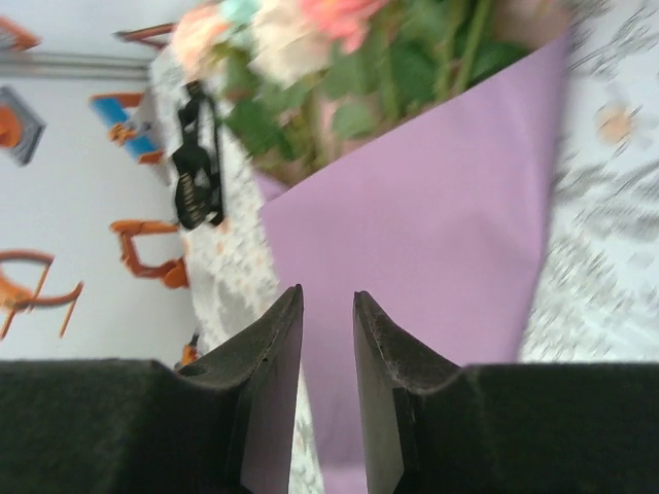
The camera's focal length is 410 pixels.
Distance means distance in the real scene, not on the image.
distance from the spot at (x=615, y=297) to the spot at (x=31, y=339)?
84.3 cm

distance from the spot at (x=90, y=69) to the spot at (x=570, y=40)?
76.9 cm

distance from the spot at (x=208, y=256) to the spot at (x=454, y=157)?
50.8 cm

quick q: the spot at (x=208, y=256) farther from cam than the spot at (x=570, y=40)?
yes

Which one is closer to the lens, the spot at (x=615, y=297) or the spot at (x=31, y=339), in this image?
the spot at (x=615, y=297)

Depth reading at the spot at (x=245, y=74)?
39.7 cm

